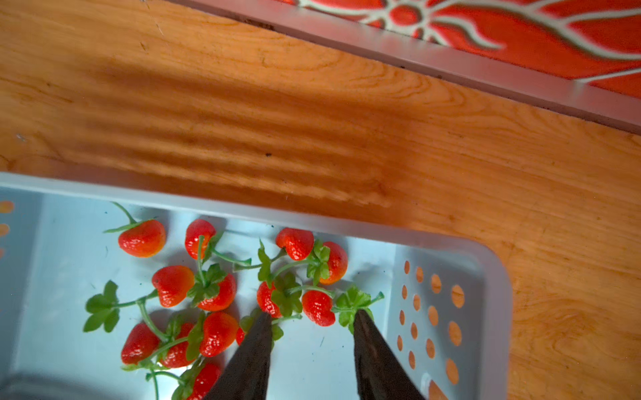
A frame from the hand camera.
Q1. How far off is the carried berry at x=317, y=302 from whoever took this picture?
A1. 15.6 centimetres

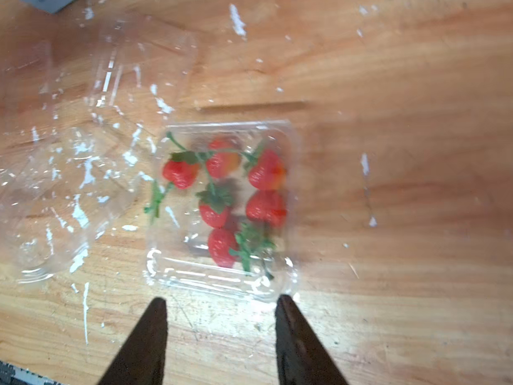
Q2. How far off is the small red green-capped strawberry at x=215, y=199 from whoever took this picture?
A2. 21.1 centimetres

